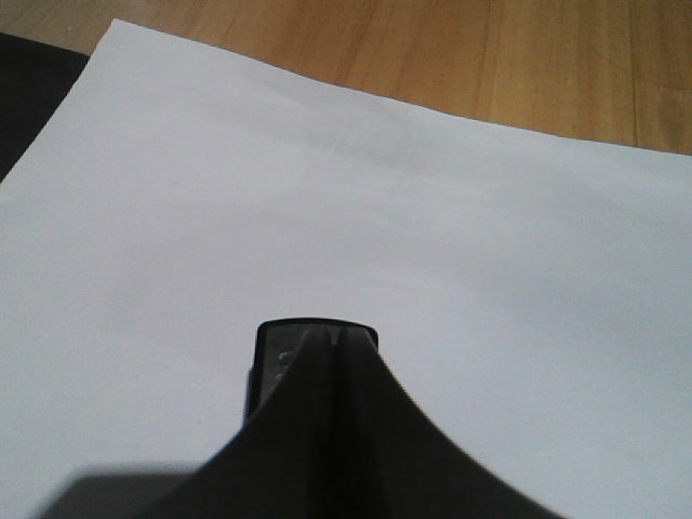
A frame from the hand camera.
From the viewpoint, the surface at x=32, y=91 is farther than the surface at x=109, y=478 by approximately 73mm.
From the viewpoint, the surface at x=21, y=107 is farther than the surface at x=199, y=406 by approximately 56mm.
For the surface at x=527, y=409 versus the surface at x=304, y=54, closer to the camera is the surface at x=527, y=409.
Seen from the camera, the surface at x=661, y=401 lies at a depth of 197mm.
The distance separating the surface at x=661, y=401 and the surface at x=527, y=409 is roughly 49mm.
The segment joining the surface at x=21, y=107 and the surface at x=32, y=91 has a length of 11mm.
